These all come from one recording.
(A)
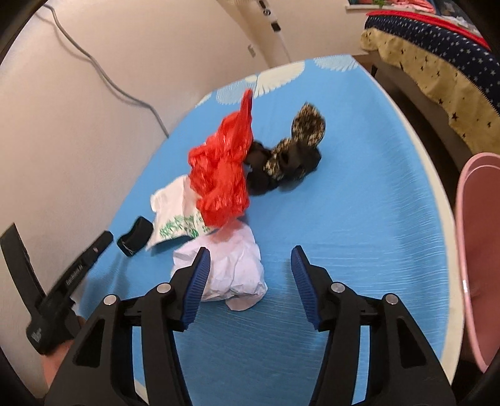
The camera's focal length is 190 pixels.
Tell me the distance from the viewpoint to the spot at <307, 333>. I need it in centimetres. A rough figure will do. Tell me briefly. About 10cm from the camera.
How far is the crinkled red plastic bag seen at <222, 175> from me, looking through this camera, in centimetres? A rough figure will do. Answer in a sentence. The depth is 14cm.
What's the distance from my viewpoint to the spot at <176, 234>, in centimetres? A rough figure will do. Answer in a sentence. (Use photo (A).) The camera is 19cm from the spot at <176, 234>.
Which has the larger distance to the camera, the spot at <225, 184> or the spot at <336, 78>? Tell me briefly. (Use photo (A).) the spot at <336, 78>
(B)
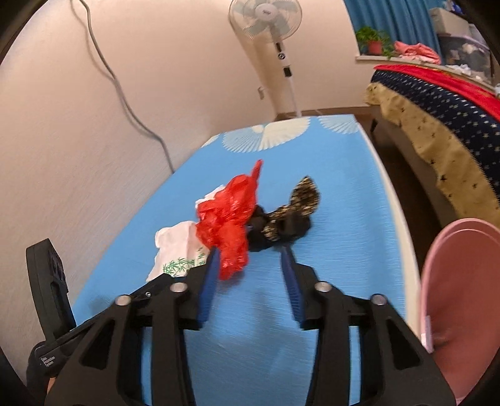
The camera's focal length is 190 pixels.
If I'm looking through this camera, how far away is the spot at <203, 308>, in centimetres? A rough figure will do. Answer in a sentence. It's 7cm away.
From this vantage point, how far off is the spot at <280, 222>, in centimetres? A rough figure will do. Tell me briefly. About 20cm from the camera.
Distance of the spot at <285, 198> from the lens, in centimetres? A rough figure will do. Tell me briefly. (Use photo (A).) Looks like 18cm.
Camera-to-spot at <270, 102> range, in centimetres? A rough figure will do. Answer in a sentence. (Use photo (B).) It's about 133cm away.
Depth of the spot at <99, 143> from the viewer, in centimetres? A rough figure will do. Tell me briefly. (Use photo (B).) 28cm, roughly.
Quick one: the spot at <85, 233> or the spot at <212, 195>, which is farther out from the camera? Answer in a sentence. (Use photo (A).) That would be the spot at <85, 233>.
